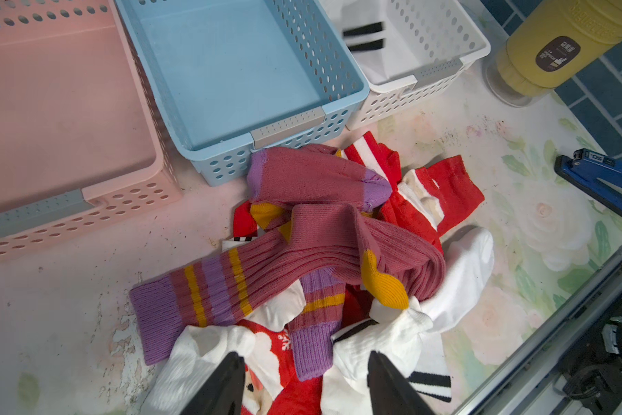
If you covered the half of the photo that does show the white sock located at (470, 254), which half would stay visible, right or left?
Answer: left
Suppose a toy car drives from the white sock located at (470, 254) straight to the photo's right side. Does it have to cross the middle of the photo?
Answer: no
Were the pink basket located at (76, 133) exchanged with an item placed at the very middle of the picture, in which direction, left or right, would the item be carried?
Answer: left
